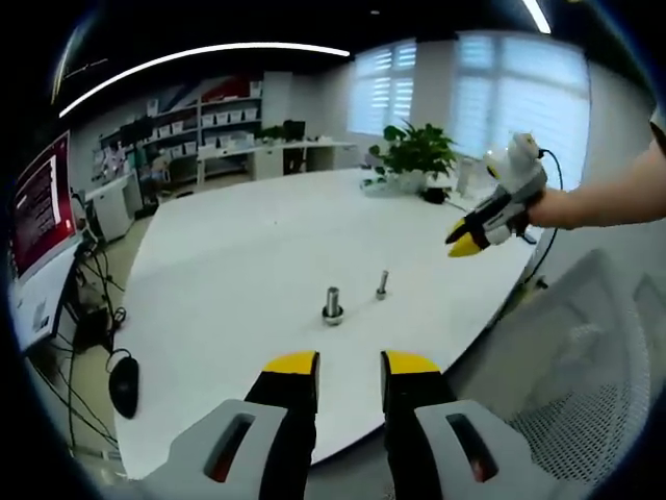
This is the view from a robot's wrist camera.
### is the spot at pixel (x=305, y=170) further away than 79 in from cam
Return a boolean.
true

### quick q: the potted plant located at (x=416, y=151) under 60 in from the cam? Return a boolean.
true

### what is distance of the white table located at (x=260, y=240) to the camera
22.4 in

